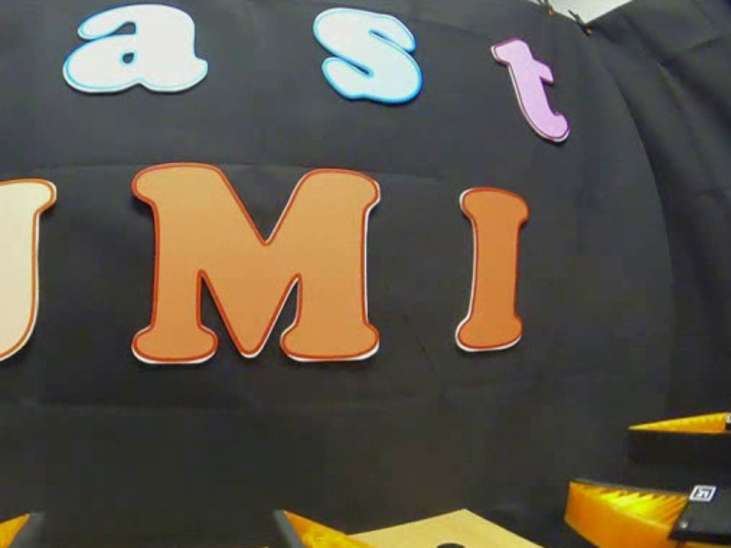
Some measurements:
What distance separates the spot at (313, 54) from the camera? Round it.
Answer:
Somewhere near 30 in.
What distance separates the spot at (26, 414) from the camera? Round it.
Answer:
Somewhere near 20 in.
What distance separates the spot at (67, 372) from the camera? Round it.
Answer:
Somewhere near 21 in.
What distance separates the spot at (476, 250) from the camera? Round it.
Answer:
Somewhere near 33 in.
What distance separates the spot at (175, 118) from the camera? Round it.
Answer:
Somewhere near 26 in.
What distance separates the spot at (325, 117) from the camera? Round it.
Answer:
Somewhere near 30 in.
